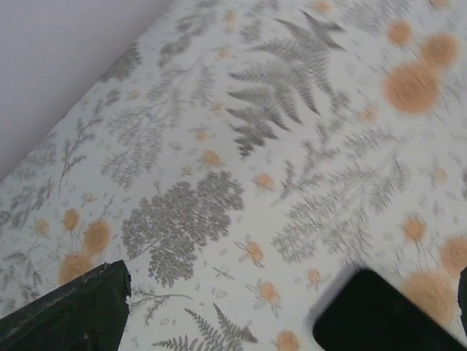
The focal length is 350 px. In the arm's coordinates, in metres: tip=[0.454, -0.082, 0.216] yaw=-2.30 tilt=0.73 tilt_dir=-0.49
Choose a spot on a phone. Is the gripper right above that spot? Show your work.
Phone: pixel (369, 320)
Where the gripper would land: (345, 262)
Offset right in the image ≈ 0.017 m
Offset up in the image ≈ -0.043 m
Image right, in the arm's axes = (cos(yaw), sin(yaw)) = (cos(-2.30), sin(-2.30)) = (-0.666, -0.746)
Image up, in the arm's axes = (-sin(yaw), cos(yaw)) = (0.746, -0.666)
Move = offset right × image right + offset up × image up = 0.017 × (-0.666, -0.746) + (-0.043) × (0.746, -0.666) = (-0.043, 0.016) m
Target = tip + move = (0.454, -0.082) + (-0.043, 0.016) = (0.411, -0.066) m
Length of the move = √((-0.043)² + 0.016²) = 0.046 m
Lined up (within 0.02 m)? 0.046 ≥ 0.02, so no
